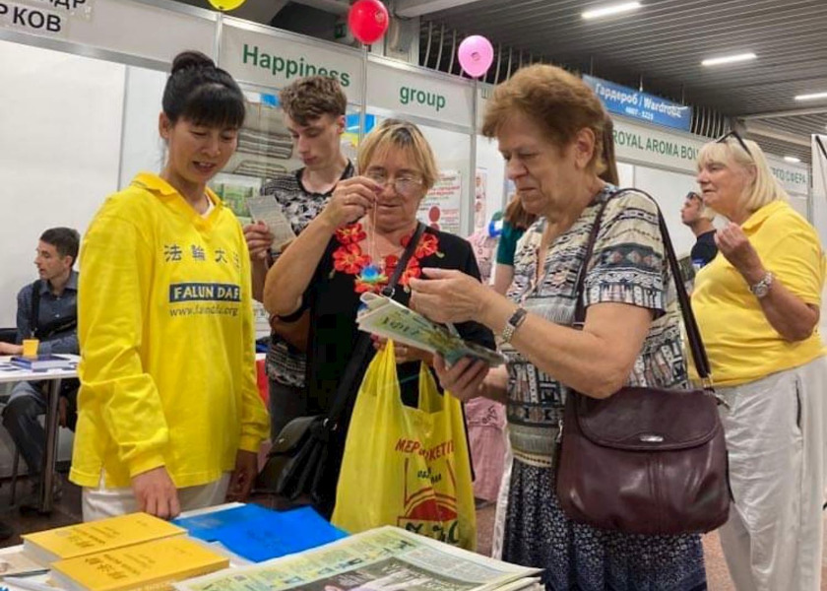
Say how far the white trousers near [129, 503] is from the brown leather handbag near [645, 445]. 986 mm
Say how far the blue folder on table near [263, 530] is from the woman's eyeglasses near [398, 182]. 867 mm
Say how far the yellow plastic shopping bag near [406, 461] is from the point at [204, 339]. 465 mm
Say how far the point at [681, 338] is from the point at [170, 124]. 1099 mm
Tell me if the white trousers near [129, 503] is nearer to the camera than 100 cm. Nope
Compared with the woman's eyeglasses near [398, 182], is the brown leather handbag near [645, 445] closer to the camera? Yep
